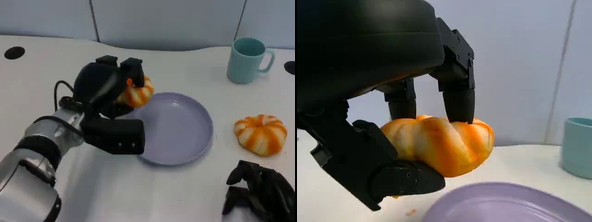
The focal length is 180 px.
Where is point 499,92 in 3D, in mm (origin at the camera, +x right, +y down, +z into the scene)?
(118, -44, 411)

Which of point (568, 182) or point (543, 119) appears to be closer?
point (568, 182)

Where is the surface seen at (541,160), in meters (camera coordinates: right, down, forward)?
(0.185, 0.096, 0.353)

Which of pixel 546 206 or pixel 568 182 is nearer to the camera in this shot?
pixel 546 206

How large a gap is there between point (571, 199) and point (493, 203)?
119 millimetres

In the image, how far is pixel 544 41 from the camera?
0.376 m

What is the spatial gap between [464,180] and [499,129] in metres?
0.187

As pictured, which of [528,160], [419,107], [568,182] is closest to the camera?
[568,182]

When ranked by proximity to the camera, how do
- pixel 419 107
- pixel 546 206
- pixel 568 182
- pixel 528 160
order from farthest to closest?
pixel 419 107 > pixel 528 160 > pixel 568 182 > pixel 546 206

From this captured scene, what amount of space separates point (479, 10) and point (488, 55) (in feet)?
0.305

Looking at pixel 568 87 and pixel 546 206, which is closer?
pixel 546 206

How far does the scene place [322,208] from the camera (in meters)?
0.227

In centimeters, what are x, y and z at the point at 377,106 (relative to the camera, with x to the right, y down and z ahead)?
(-17.2, -1.4, 45.0)

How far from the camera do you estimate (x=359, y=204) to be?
23.6 cm

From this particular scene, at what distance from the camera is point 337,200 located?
0.239 m

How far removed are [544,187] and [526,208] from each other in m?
0.079

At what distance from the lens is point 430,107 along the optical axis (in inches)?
17.14

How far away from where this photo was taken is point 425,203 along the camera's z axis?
24.5 centimetres

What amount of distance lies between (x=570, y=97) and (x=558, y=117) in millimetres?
50

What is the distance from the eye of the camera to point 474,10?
0.371 meters

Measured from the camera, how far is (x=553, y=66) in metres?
0.386

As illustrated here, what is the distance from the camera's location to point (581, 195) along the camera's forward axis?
259mm

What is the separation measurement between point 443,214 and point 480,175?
0.359 ft
